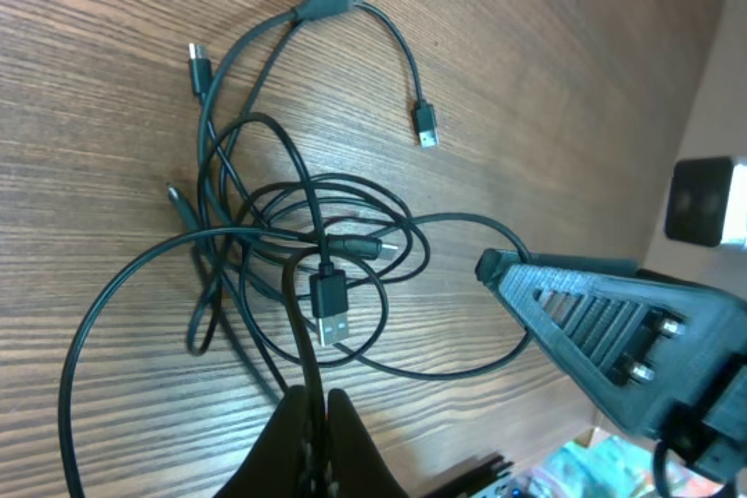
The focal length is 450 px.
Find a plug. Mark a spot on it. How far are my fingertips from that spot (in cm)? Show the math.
Where the fingertips would meet: at (316, 409), depth ≈ 9.5 cm
Plug: at (422, 112), depth ≈ 31.8 cm
Forward = object depth − fingertip depth = 31.8 − 9.5 = 22.3 cm
Right of the fingertips ≈ 7.3 cm
Down from the fingertips ≈ -13.1 cm
Total distance = √(forward² + right² + down²) = √(22.3² + 7.3² + (-13.1)²) = 26.9 cm
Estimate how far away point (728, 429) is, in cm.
16.7
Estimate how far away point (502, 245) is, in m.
0.448
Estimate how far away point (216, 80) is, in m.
0.219
